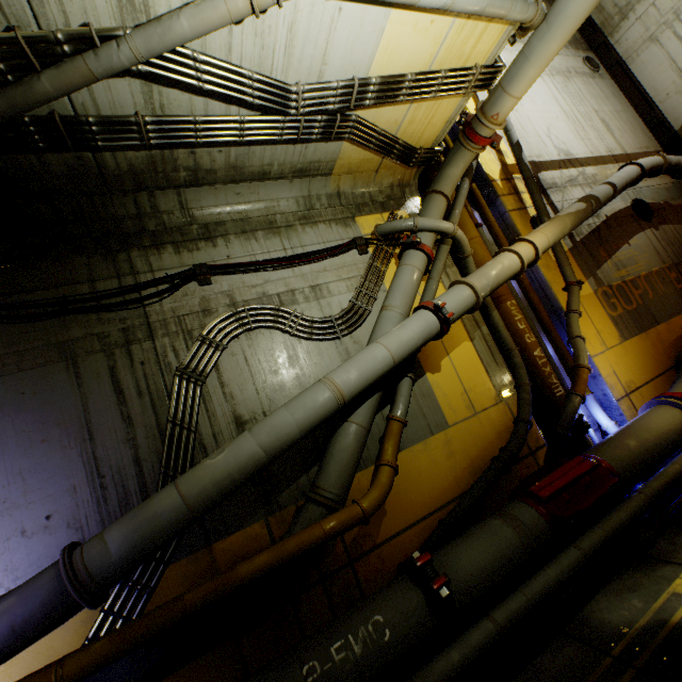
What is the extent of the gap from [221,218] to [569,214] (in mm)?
7111

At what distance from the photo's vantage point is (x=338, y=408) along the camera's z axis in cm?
438

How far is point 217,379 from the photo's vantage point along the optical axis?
512cm

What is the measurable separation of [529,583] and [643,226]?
11442 millimetres

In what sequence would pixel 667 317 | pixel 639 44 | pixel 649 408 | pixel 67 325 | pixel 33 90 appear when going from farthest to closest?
pixel 639 44, pixel 667 317, pixel 649 408, pixel 67 325, pixel 33 90

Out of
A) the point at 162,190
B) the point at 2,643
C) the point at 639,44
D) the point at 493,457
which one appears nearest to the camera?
the point at 2,643

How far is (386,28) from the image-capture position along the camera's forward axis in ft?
14.4

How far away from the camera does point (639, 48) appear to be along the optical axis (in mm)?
12594

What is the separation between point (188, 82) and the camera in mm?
3965

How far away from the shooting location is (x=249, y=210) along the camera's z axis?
624 cm

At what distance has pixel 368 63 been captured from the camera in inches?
187

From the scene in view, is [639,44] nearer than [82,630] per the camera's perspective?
No

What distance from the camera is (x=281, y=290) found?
594cm

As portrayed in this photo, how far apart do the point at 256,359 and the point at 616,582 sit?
5.29 metres

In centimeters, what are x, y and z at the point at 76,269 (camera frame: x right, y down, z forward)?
(-390, -106, 503)

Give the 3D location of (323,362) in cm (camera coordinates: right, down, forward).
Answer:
(-30, 37, 573)

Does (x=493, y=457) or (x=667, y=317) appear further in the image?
(x=667, y=317)

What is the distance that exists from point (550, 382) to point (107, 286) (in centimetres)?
802

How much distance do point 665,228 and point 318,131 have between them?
11.9m

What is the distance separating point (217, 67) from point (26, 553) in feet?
19.6

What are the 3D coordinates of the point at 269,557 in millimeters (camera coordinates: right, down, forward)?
(-770, 2320, 3648)

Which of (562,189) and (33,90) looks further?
(562,189)

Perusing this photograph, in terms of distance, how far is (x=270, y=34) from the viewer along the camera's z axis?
397cm
